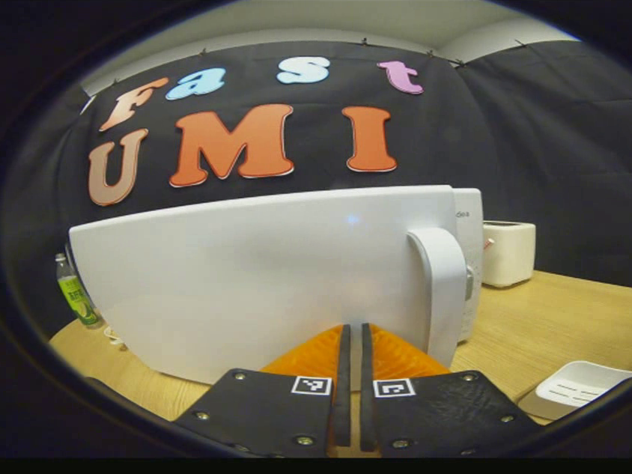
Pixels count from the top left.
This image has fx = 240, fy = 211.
Let me know the depth of the spot at pixel column 540, row 132. In centimeters, please.
=> Roughly 50.4 centimeters.
What depth would a depth sensor at the camera report for the spot at pixel column 192, row 97? In centimeters, please.
=> Roughly 62.5 centimeters.
What's the distance between the handle at column 439, row 290 and the spot at pixel column 235, row 257? In centimeters, please.
=> Roughly 12.7 centimeters.
Which is nearer to us in this shot, the handle at column 439, row 290 or the spot at pixel column 539, row 215?
=> The handle at column 439, row 290.
Along the viewing direction, how far away is the spot at pixel column 235, row 257? In centimeters, please.
=> Roughly 14.6 centimeters.
Give the depth of the spot at pixel column 230, row 295 relative to the camera. In centimeters, please.
=> Roughly 15.1 centimeters.
In terms of depth, which comes first from the camera: the spot at pixel column 302, row 213 or the spot at pixel column 340, row 81?
=> The spot at pixel column 302, row 213.
